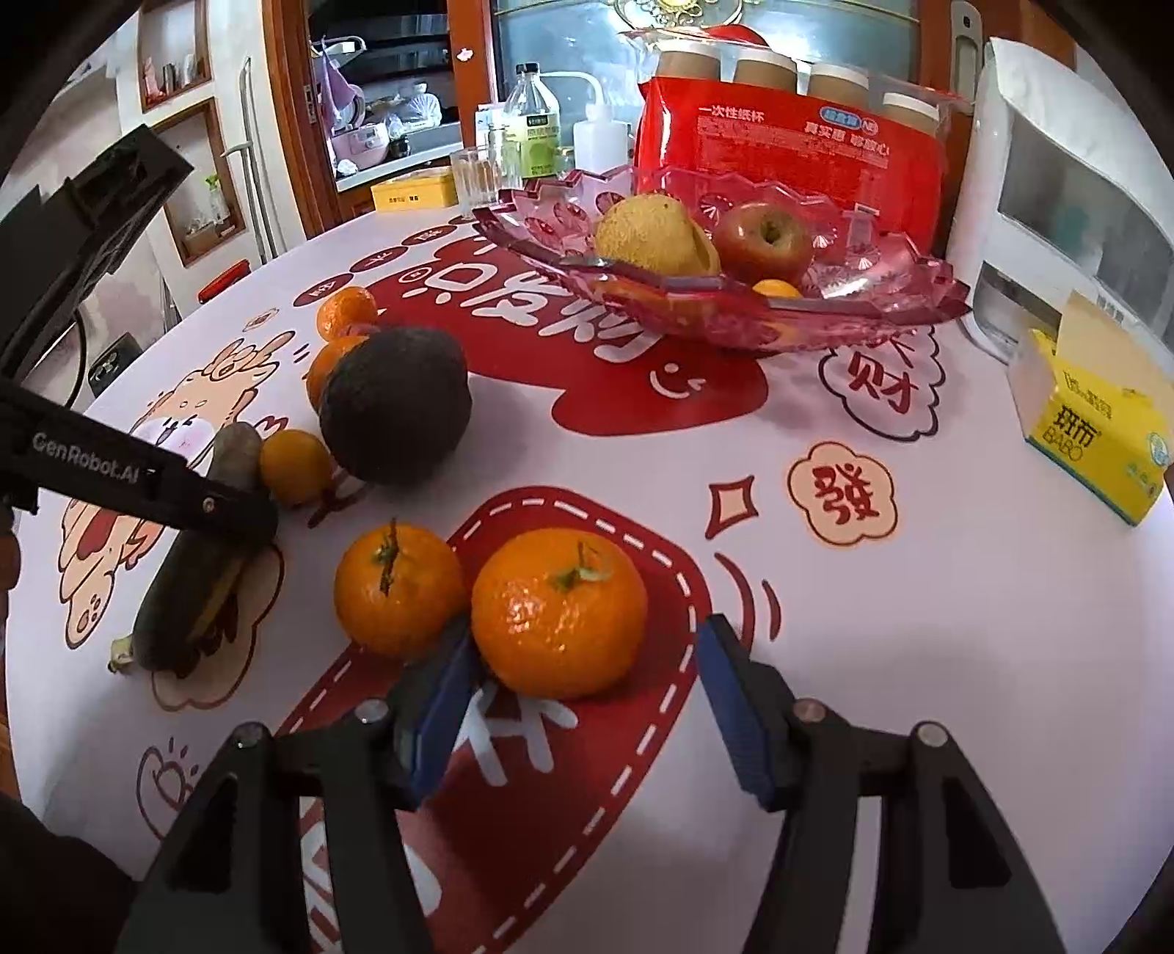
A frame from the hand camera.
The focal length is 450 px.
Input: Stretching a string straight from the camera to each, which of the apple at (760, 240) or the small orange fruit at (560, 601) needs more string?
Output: the apple
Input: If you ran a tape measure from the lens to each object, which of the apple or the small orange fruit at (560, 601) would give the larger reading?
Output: the apple
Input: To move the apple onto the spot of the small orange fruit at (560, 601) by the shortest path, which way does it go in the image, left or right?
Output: left
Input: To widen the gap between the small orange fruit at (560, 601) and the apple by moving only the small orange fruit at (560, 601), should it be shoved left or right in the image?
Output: left
